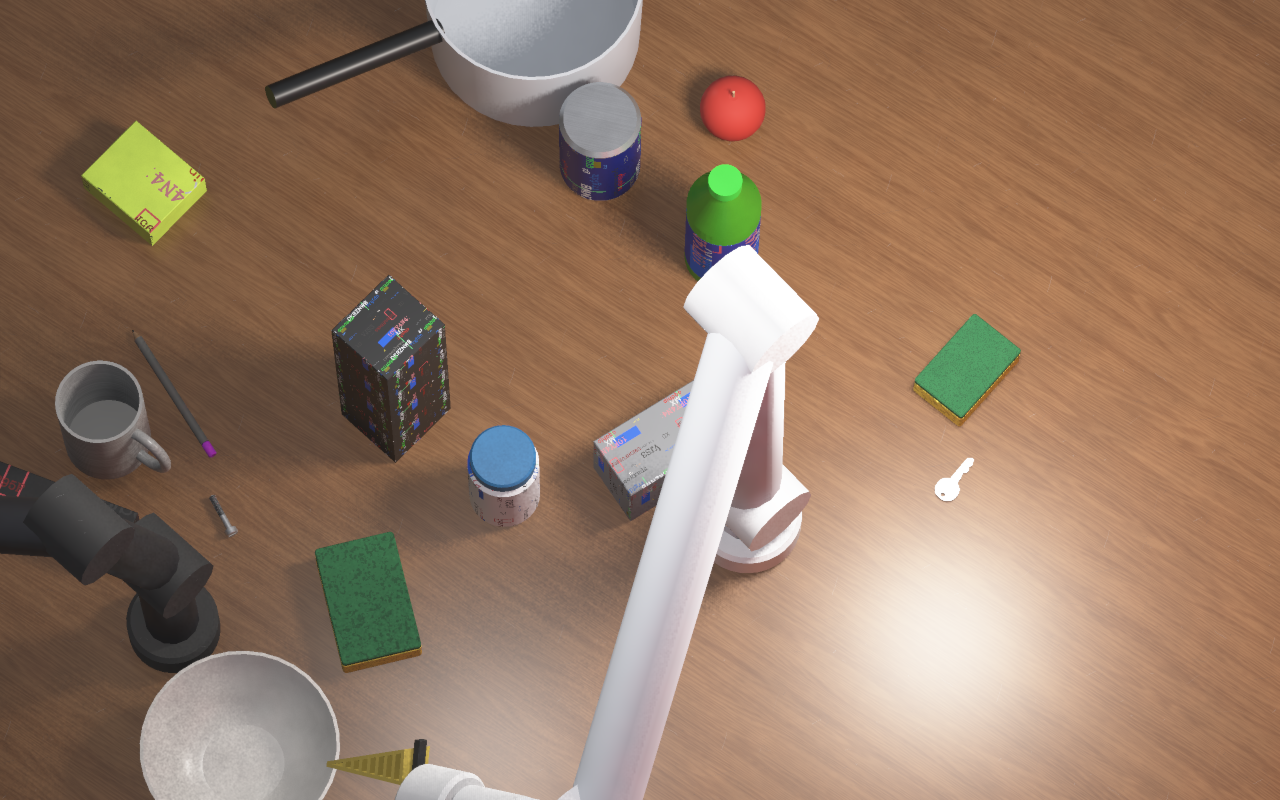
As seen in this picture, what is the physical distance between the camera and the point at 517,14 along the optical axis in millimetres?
5226

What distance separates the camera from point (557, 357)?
5.11 meters

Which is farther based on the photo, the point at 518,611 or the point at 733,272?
the point at 518,611

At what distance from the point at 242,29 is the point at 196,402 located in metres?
0.37

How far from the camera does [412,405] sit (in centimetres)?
499.2

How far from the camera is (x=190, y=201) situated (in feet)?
16.90

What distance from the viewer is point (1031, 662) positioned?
16.465 feet

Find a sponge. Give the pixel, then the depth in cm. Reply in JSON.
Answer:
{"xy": [368, 602], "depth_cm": 500.4}

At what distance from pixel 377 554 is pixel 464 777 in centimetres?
43.7

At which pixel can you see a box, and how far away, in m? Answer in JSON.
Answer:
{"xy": [392, 368], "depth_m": 4.881}

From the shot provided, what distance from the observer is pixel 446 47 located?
5110mm

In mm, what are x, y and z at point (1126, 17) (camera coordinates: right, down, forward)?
(449, -353, 5233)

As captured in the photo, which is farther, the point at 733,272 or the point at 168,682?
the point at 168,682

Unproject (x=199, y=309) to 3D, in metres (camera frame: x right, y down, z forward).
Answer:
(-0.399, -0.082, 5.128)

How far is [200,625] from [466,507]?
0.868 ft

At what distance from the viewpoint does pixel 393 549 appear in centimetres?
502.1

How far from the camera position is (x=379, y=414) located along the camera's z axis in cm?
498.8

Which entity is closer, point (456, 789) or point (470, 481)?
point (456, 789)

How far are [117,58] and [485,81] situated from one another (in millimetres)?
356
